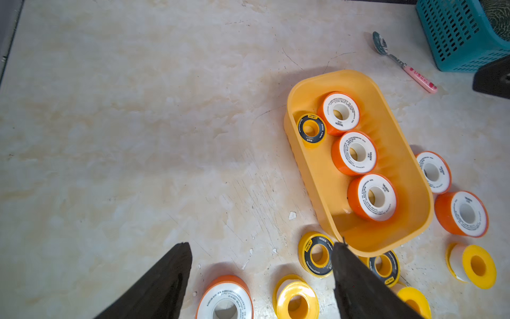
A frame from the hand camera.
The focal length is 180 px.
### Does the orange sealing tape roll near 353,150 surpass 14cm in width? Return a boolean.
False

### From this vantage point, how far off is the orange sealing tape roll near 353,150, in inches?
12.5in from the camera.

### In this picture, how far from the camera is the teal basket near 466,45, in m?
Depth: 0.345m.

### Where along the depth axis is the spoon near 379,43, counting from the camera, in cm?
I'd estimate 38.5cm.

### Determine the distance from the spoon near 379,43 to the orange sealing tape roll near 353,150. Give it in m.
I'd say 0.245m.

